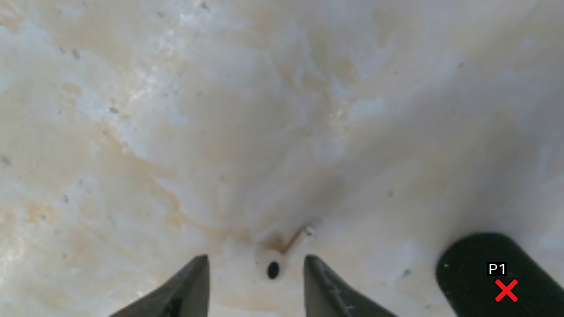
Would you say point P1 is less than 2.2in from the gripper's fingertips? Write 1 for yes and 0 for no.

0

